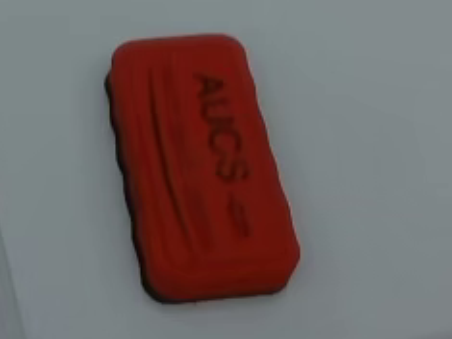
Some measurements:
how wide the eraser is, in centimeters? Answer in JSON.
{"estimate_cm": 5.7}
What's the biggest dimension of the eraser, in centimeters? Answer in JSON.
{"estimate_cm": 10.8}
